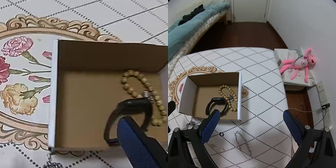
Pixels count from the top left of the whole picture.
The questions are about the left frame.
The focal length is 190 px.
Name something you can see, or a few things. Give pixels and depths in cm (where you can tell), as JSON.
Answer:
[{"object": "black watch band", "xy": [126, 112]}, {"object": "table", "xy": [98, 1], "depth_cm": 34.4}, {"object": "tan bead bracelet", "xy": [156, 96]}]

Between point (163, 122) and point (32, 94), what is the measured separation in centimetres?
19.9

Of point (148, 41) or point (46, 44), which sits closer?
point (46, 44)

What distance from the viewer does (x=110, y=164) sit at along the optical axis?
23.6cm

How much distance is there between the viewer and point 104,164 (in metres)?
0.234

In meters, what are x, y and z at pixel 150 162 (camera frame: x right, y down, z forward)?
(0.033, 0.037, 0.080)

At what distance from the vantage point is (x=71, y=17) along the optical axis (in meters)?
0.317

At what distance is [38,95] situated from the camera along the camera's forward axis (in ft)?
0.831

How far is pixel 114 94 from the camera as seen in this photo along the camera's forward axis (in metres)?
0.272

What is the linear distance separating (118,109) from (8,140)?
14.7 centimetres

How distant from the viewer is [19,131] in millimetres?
230

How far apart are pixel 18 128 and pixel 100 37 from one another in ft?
0.636

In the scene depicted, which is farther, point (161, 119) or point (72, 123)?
point (161, 119)

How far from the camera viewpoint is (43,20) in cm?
30.4

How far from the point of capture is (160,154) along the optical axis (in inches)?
3.19

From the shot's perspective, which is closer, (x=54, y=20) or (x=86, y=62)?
(x=86, y=62)

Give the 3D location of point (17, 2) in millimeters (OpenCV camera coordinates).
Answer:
(-120, -152, 311)

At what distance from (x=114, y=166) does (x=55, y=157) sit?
0.080 metres
